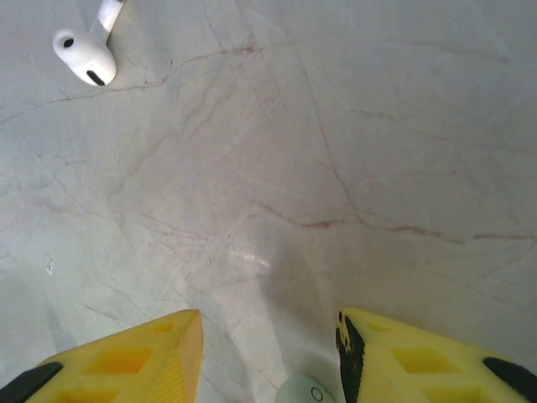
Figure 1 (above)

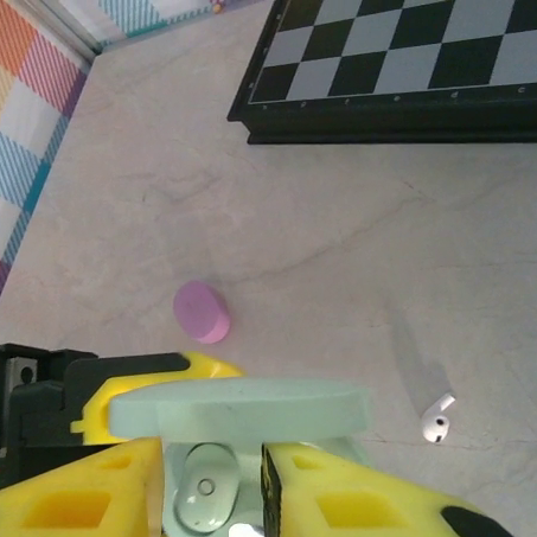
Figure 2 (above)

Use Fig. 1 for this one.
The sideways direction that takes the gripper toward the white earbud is left.
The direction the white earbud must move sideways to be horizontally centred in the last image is left.
